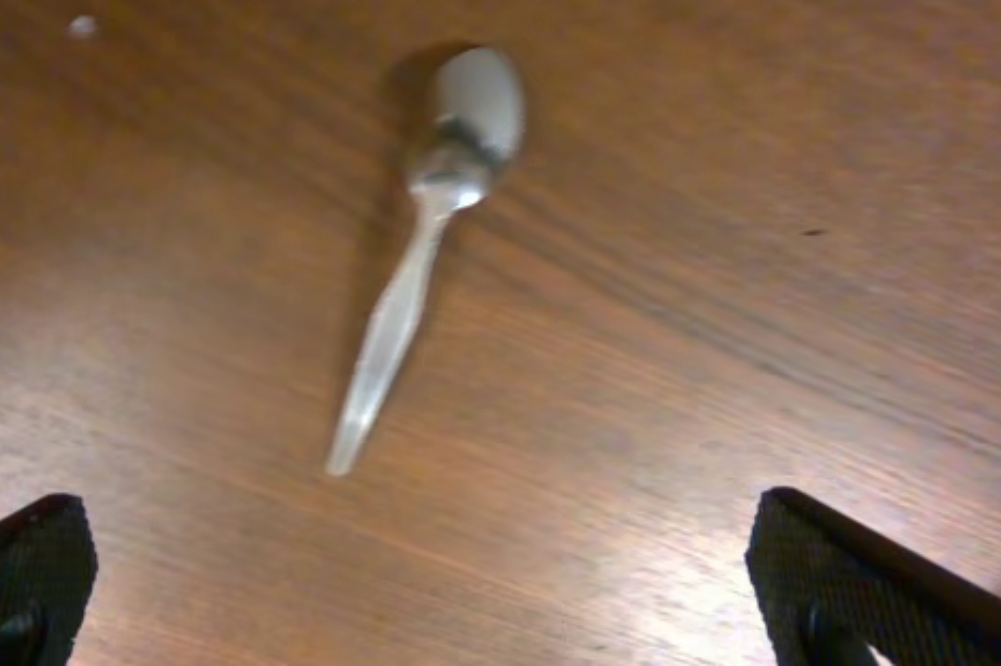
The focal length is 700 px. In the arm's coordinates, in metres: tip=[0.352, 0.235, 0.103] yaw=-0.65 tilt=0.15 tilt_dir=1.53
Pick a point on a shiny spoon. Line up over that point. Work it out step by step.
Shiny spoon: at (479, 120)
Going straight down, the gripper lands at: (457, 272)
Error right in the image ≈ 0.005 m
Error up in the image ≈ 0.044 m
Image right, in the arm's axes = (cos(yaw), sin(yaw)) = (cos(-0.65), sin(-0.65)) = (0.796, -0.605)
Image up, in the arm's axes = (-sin(yaw), cos(yaw)) = (0.605, 0.796)
Move = error right × image right + error up × image up = 0.005 × (0.796, -0.605) + 0.044 × (0.605, 0.796) = (0.031, 0.032) m
Target = tip + move = (0.352, 0.235) + (0.031, 0.032) = (0.383, 0.267) m
Length of the move = √(0.031² + 0.032²) = 0.045 m
Lined up before moving (within 0.02 m)? 0.045 ≥ 0.02, so no
